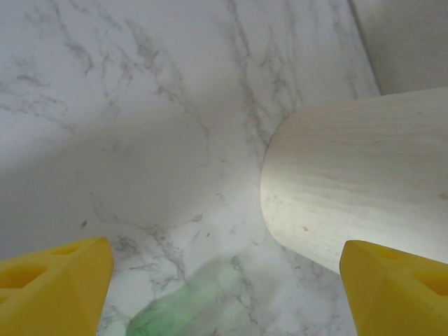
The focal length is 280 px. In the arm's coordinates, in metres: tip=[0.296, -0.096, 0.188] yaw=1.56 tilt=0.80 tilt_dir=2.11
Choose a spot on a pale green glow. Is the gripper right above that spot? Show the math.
Pale green glow: pixel (189, 308)
Going straight down, the gripper lands at: (87, 180)
Gap right in the picture ≈ 0.099 m
Gap up in the picture ≈ -0.159 m
Picture right, in the arm's axes = (cos(yaw), sin(yaw)) = (cos(1.56), sin(1.56)) = (0.011, 1.000)
Picture up, in the arm's axes = (-sin(yaw), cos(yaw)) = (-1.000, 0.011)
Move = gap right × picture right + gap up × picture up = 0.099 × (0.011, 1.000) + (-0.159) × (-1.000, 0.011) = (0.160, 0.097) m
New position = tip + move = (0.296, -0.096) + (0.160, 0.097) = (0.456, 0.001) m
Distance to move = √(0.160² + 0.097²) = 0.187 m
Lined up (within 0.02 m)? 0.187 ≥ 0.02, so no
